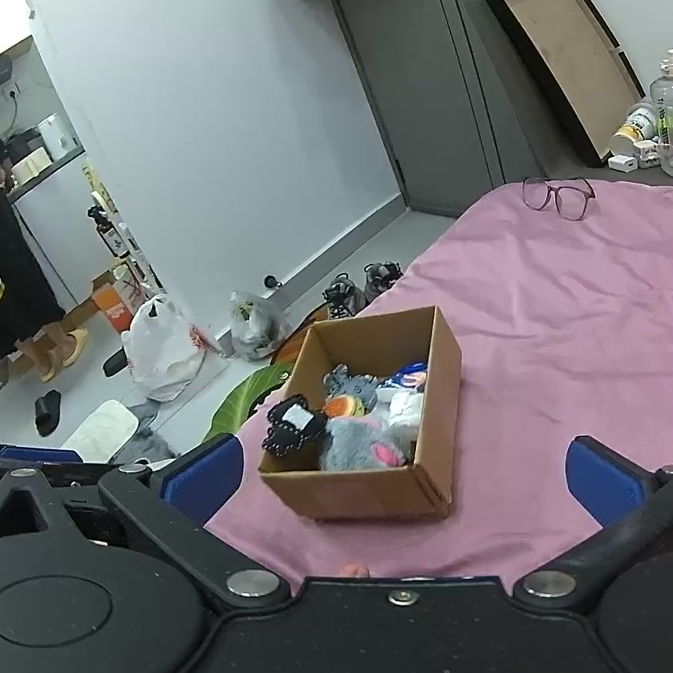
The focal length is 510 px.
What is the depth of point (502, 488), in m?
0.44
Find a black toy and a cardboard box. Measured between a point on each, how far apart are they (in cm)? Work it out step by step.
Black toy: pixel (292, 424), depth ≈ 45.7 cm
Cardboard box: pixel (371, 344), depth ≈ 57.1 cm
Offset across the image ≈ 9.7 cm
Depth offset = 57.1 - 45.7 = 11.4 cm
Total distance = sqrt(offset across the image^2 + depth offset^2) = sqrt(9.7^2 + 11.4^2) = 15.0 cm
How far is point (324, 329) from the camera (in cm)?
56.8
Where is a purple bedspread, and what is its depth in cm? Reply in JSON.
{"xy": [671, 326], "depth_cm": 50.4}
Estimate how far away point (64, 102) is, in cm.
115.5
